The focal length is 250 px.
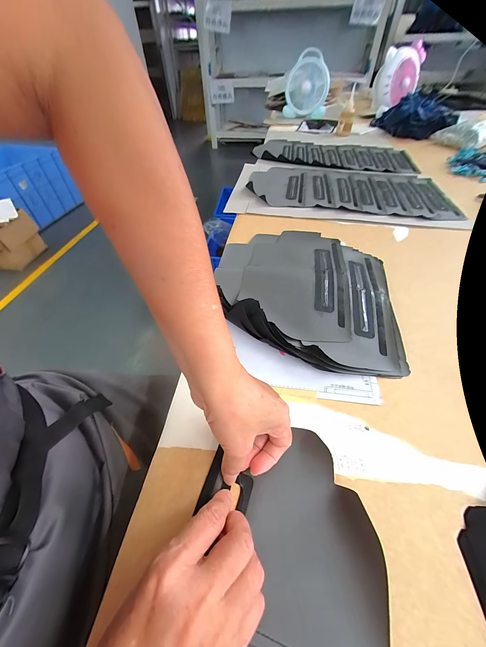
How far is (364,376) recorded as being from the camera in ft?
1.053

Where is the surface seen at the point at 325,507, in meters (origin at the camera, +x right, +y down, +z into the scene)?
(0.076, 0.171, 0.231)

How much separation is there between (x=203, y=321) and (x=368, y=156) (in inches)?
42.36

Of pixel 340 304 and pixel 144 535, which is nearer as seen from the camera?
pixel 144 535

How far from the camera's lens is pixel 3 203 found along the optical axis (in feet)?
4.848

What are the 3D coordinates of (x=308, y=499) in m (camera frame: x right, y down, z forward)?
(0.062, 0.166, 0.236)

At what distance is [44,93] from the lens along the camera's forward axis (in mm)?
129

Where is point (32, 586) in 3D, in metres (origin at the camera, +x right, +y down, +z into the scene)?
(-0.161, 0.201, 0.191)

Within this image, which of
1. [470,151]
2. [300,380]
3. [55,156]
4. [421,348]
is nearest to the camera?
[300,380]

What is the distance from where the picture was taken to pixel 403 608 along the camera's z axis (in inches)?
7.56

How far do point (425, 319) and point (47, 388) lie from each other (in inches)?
22.22

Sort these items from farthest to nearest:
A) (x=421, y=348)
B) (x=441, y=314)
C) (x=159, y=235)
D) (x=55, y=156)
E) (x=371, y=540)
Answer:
(x=55, y=156), (x=441, y=314), (x=421, y=348), (x=371, y=540), (x=159, y=235)

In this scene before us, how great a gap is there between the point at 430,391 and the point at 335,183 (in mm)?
651

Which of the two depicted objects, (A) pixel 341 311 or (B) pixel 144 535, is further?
(A) pixel 341 311

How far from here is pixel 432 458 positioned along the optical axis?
0.852ft

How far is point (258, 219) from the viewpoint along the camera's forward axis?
0.601m

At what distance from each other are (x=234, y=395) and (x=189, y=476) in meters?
0.130

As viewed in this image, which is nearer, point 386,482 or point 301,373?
point 386,482

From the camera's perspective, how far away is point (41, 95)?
5.10 inches

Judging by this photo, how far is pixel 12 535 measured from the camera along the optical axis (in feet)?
0.635

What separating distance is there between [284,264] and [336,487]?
332mm

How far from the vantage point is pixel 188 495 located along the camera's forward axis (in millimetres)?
239

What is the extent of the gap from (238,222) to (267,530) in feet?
1.849
